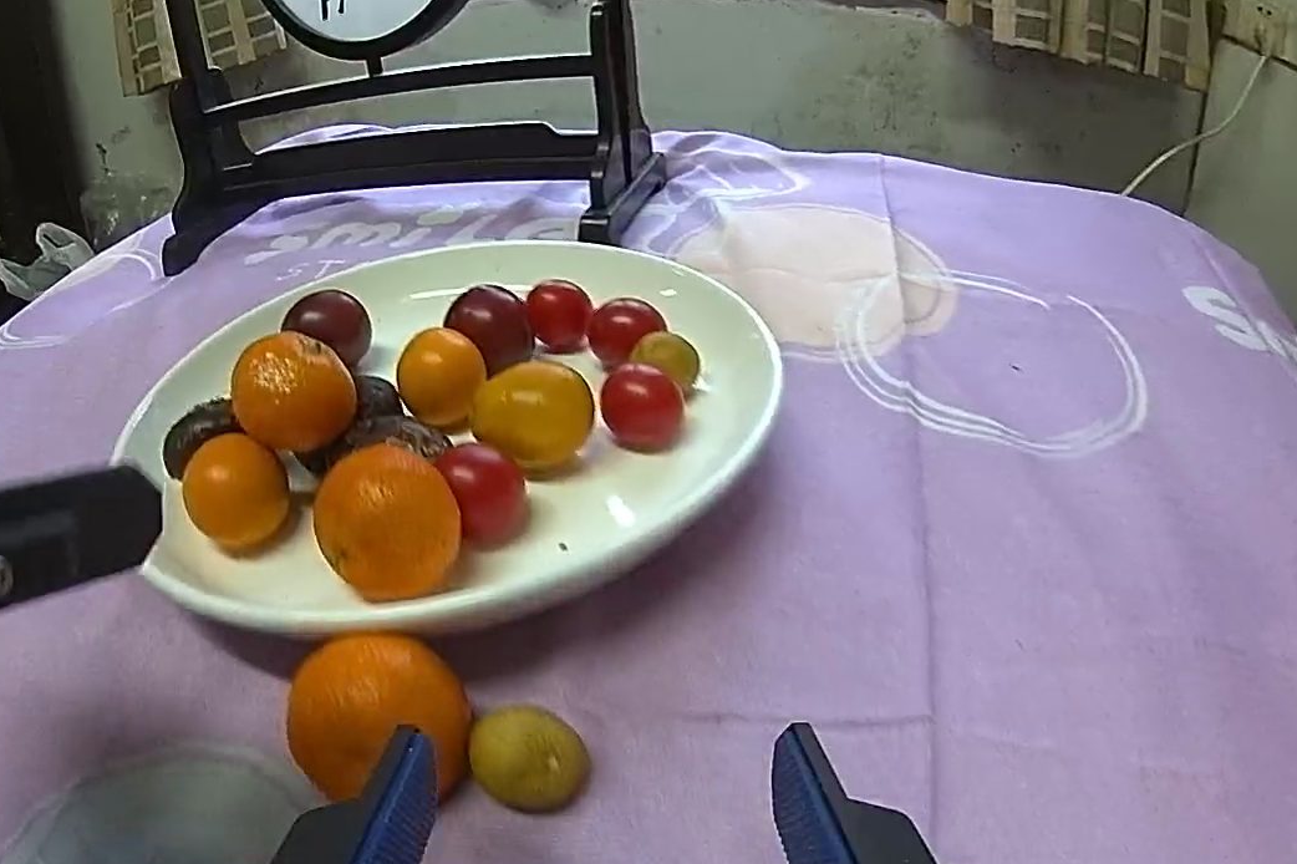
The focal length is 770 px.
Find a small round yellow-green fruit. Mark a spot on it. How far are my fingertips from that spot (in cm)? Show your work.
Where the fingertips would meet: pixel (613, 758), depth ~ 12.9 cm
Small round yellow-green fruit: pixel (529, 757), depth ~ 17.1 cm
Forward = object depth - fingertip depth = 17.1 - 12.9 = 4.2 cm
Right of the fingertips ~ -1.9 cm
Down from the fingertips ~ 1.2 cm
Distance = sqrt(forward**2 + right**2 + down**2) = sqrt(4.2**2 + (-1.9)**2 + 1.2**2) = 4.8 cm
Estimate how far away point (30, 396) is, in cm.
36.2
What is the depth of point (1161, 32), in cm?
54.0
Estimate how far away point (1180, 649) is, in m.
0.189
